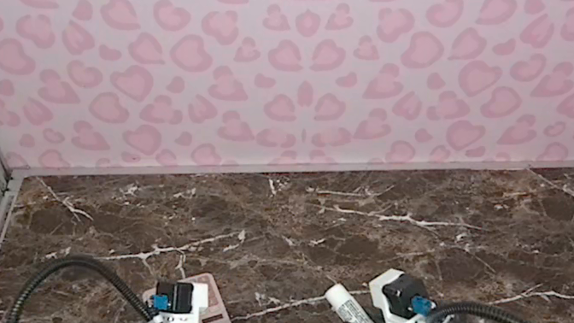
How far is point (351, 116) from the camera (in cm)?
117.6
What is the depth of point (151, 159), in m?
1.25
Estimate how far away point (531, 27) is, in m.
1.04
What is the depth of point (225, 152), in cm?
124.6
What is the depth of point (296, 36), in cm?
105.8
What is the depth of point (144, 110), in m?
1.17
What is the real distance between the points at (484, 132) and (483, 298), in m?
0.35
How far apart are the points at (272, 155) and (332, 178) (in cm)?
12.8
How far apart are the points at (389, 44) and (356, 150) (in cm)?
23.7
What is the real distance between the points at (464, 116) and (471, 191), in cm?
14.1
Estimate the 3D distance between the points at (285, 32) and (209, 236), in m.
0.37
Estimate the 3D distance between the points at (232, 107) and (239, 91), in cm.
3.6
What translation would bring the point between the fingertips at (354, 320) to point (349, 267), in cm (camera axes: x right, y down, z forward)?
4.0, -3.2, 38.3
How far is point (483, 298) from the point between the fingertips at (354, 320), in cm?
42.2
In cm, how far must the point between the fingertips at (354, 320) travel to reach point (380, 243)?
42.6
